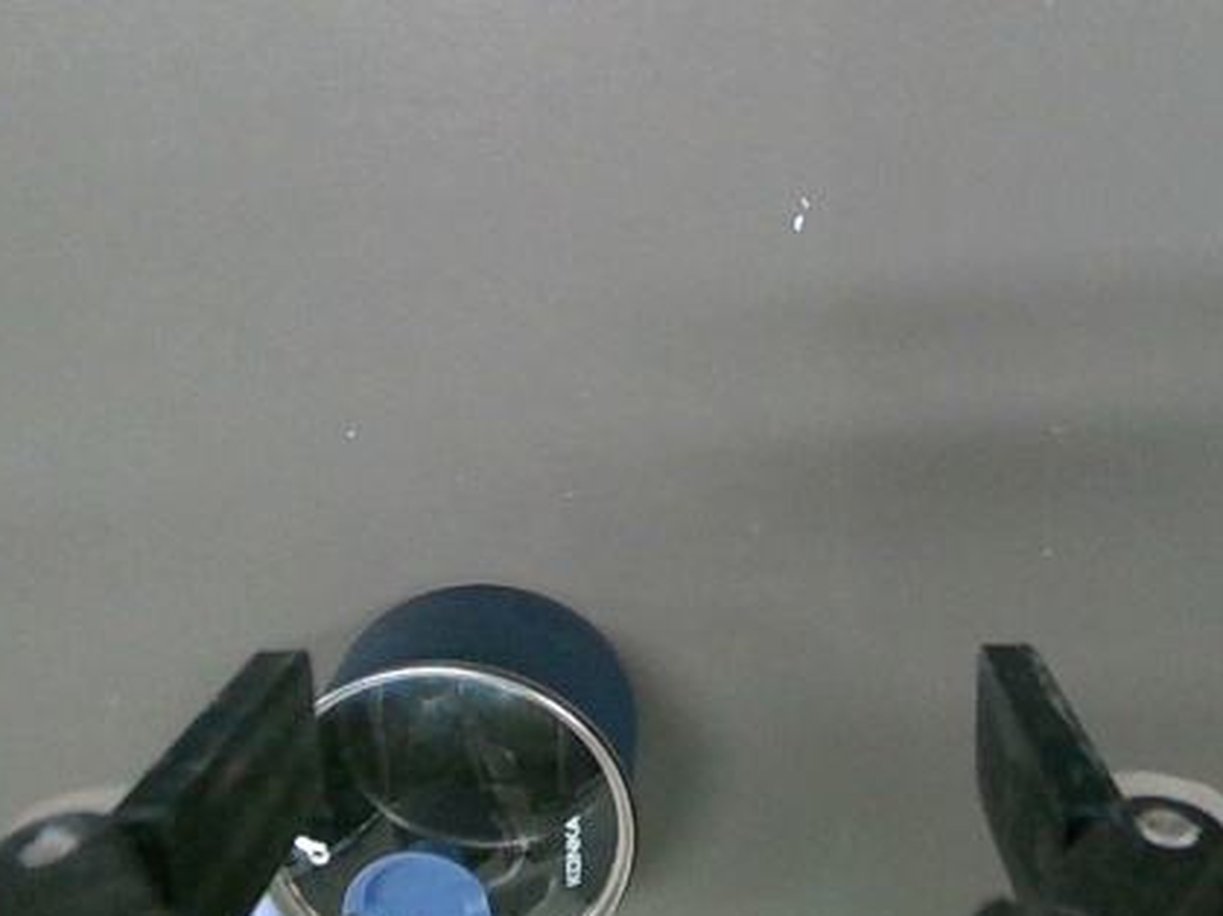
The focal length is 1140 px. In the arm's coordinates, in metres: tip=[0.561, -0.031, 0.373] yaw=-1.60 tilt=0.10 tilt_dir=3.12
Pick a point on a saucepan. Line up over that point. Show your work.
Saucepan: at (474, 771)
Going straight down, the gripper lands at: (699, 277)
Error right in the picture ≈ -0.107 m
Error up in the picture ≈ -0.218 m
Picture right, in the arm's axes = (cos(yaw), sin(yaw)) = (cos(-1.60), sin(-1.60)) = (-0.029, -1.000)
Picture up, in the arm's axes = (-sin(yaw), cos(yaw)) = (1.000, -0.029)
Move = error right × picture right + error up × picture up = -0.107 × (-0.029, -1.000) + (-0.218) × (1.000, -0.029) = (-0.215, 0.113) m
Goal = tip + move = (0.561, -0.031) + (-0.215, 0.113) = (0.346, 0.082) m
Distance to move = √((-0.215)² + 0.113²) = 0.243 m
Lined up already (within 0.02 m)? 0.243 ≥ 0.02, so no
